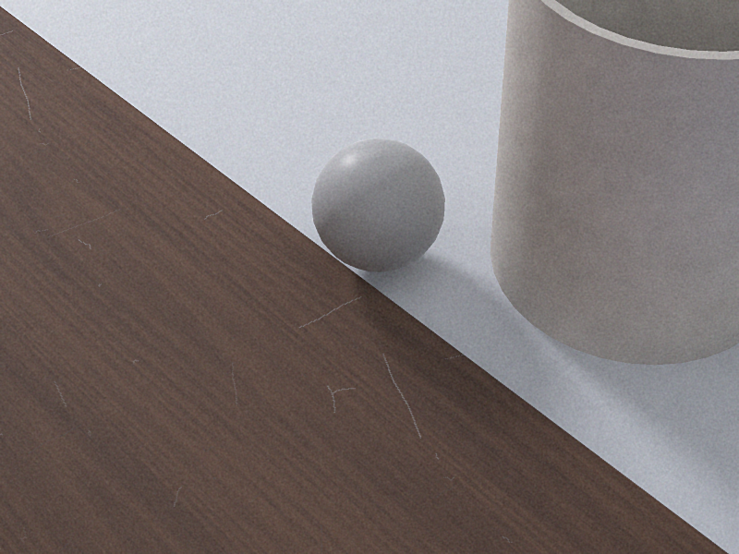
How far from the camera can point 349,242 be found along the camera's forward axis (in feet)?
1.196

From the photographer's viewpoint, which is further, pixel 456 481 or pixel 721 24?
pixel 721 24

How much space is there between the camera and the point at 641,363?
363 millimetres

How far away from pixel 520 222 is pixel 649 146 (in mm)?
57

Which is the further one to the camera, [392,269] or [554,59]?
[392,269]

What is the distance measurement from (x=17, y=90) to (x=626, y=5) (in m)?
0.216

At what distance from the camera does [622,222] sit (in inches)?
12.83

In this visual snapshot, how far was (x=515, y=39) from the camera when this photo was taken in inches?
12.72

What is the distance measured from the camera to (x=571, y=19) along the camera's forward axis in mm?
296

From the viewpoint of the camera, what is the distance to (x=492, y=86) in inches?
17.80

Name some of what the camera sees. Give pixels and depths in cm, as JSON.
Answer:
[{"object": "ball", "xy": [378, 205], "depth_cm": 35.9}]

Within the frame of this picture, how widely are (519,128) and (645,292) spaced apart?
0.056m

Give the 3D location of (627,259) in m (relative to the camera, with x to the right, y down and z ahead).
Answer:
(0.068, -0.005, 0.335)

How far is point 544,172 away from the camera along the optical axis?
1.091 ft

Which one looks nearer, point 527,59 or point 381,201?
point 527,59

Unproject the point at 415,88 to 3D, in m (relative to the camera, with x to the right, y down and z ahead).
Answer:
(0.016, -0.067, 0.452)

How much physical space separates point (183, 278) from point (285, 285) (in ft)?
0.104

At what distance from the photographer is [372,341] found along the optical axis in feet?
1.208
